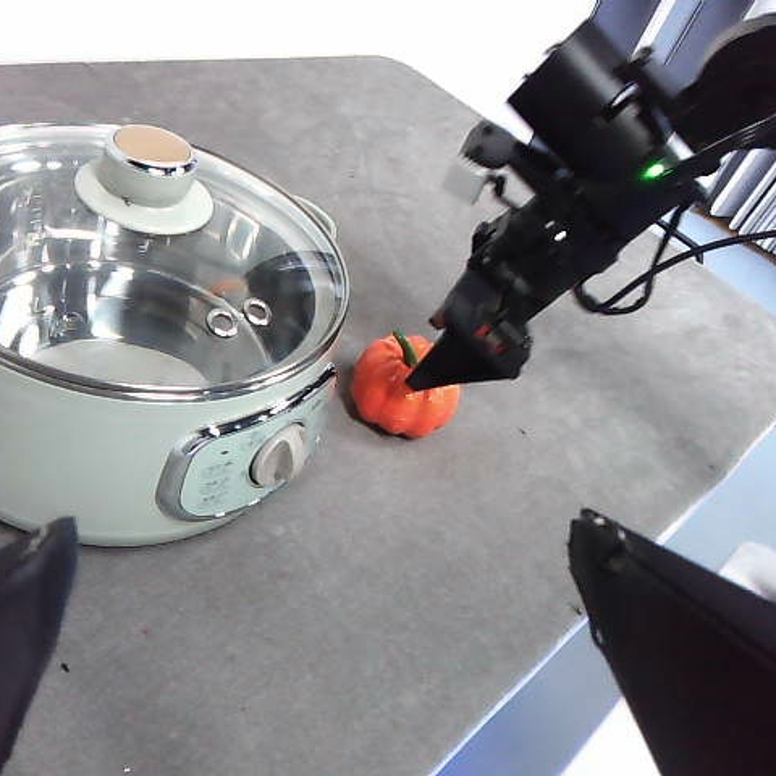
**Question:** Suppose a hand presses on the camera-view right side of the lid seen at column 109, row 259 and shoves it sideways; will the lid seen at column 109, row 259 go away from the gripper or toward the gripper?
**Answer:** away from the gripper

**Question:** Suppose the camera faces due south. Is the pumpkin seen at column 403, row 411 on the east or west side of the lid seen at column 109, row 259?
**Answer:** west

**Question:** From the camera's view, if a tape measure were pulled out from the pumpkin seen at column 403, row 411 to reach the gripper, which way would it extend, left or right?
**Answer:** left

